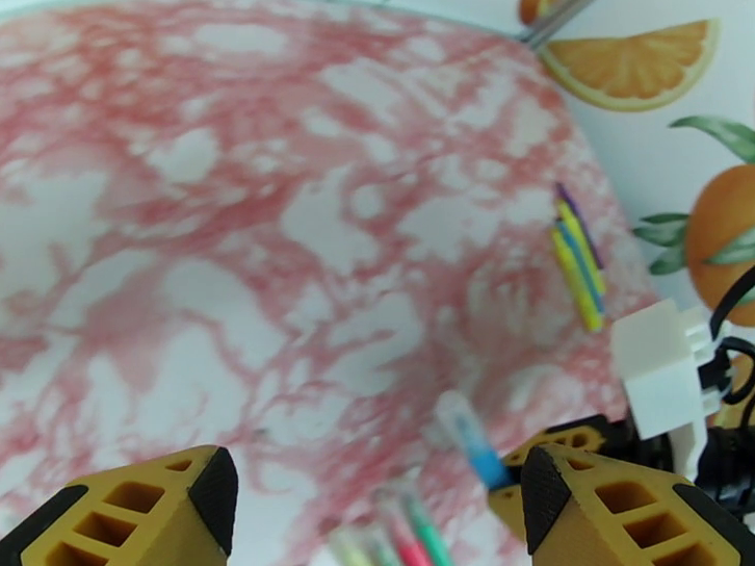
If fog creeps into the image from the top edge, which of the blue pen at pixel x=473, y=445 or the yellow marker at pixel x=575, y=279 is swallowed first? the yellow marker
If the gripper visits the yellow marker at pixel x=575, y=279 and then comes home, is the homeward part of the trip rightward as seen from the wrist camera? no
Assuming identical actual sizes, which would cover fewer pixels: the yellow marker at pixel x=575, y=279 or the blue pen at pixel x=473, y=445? the yellow marker
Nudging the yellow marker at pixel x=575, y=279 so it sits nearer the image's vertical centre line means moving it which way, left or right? left
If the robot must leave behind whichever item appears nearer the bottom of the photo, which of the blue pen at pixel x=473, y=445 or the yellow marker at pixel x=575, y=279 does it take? the yellow marker
